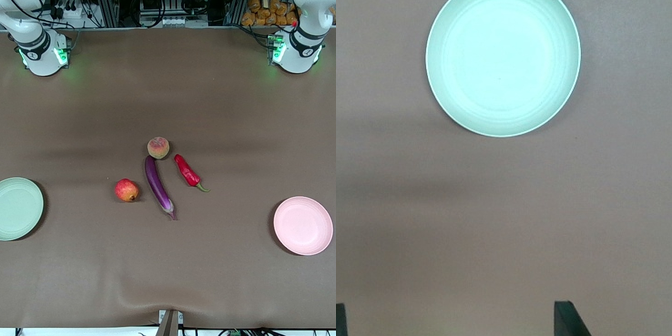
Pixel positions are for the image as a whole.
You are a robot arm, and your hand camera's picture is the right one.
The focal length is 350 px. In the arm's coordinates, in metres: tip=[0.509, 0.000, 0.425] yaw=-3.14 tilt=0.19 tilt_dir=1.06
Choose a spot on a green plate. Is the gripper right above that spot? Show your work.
Green plate: at (503, 55)
Where the gripper would land: (489, 142)
Gap right in the picture ≈ 0.021 m
Gap up in the picture ≈ 0.135 m
Picture right, in the arm's axes = (cos(yaw), sin(yaw)) = (cos(-3.14), sin(-3.14)) = (-1.000, -0.002)
Picture up, in the arm's axes = (-sin(yaw), cos(yaw)) = (0.002, -1.000)
Move = gap right · picture right + gap up · picture up = 0.021 · (-1.000, -0.002) + 0.135 · (0.002, -1.000) = (-0.021, -0.135) m
Goal = tip + move = (0.509, 0.000) + (-0.021, -0.135) = (0.488, -0.135) m
Distance to move = √((-0.021)² + (-0.135)²) = 0.137 m
Lined up (within 0.02 m)? 0.137 ≥ 0.02, so no
